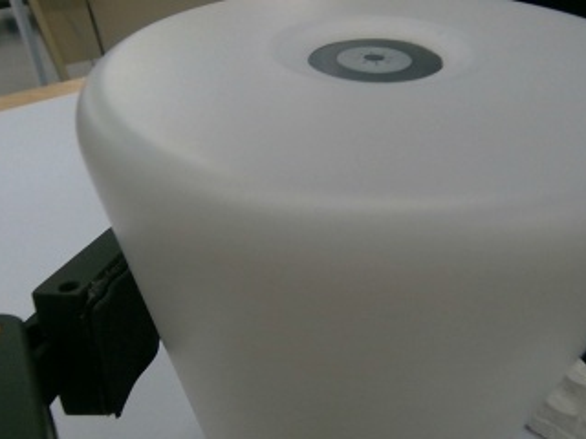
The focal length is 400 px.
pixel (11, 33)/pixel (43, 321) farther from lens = Pixel (11, 33)
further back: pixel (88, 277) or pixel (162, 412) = Pixel (162, 412)
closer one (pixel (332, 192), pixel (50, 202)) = Pixel (332, 192)
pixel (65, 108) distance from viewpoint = 0.331 m
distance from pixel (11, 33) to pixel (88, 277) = 3.674 m
